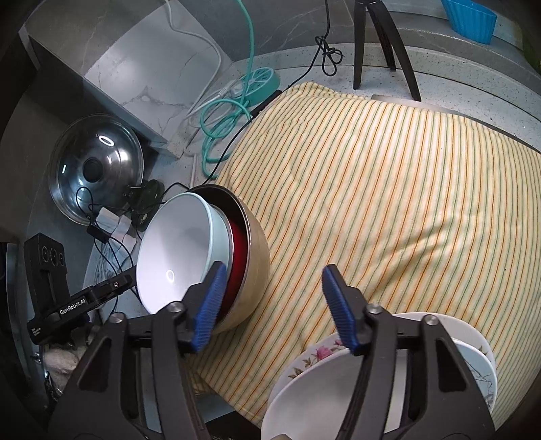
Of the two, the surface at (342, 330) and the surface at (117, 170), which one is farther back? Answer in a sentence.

Of the surface at (342, 330) and the surface at (117, 170), the one with the larger depth is the surface at (117, 170).

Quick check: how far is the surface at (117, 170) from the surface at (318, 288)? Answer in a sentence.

The estimated distance from the surface at (318, 288) to the surface at (117, 170) is 55.5 centimetres.

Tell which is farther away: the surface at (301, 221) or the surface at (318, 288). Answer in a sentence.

Of the surface at (301, 221) and the surface at (318, 288), the one with the larger depth is the surface at (301, 221).

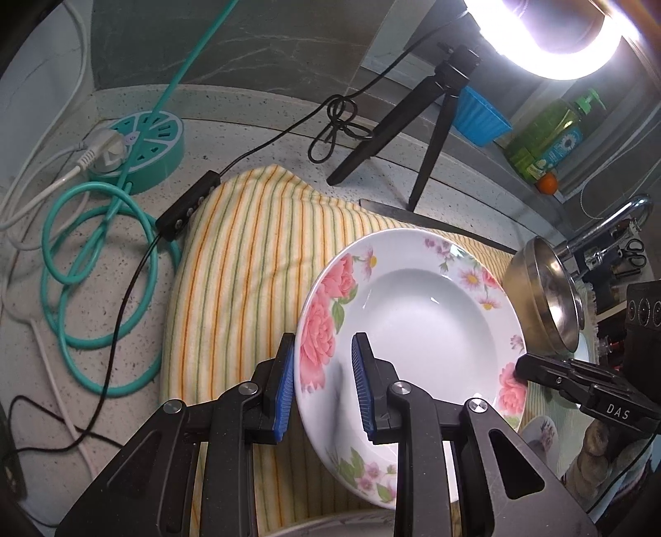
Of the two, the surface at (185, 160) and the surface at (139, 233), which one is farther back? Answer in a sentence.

Of the surface at (185, 160) and the surface at (139, 233), the one with the larger depth is the surface at (185, 160).

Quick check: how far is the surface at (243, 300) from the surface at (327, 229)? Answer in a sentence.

The estimated distance from the surface at (327, 229) to the surface at (243, 300) is 8.9 centimetres.

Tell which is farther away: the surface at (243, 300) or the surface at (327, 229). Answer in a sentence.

Of the surface at (243, 300) and the surface at (327, 229), the one with the larger depth is the surface at (327, 229).

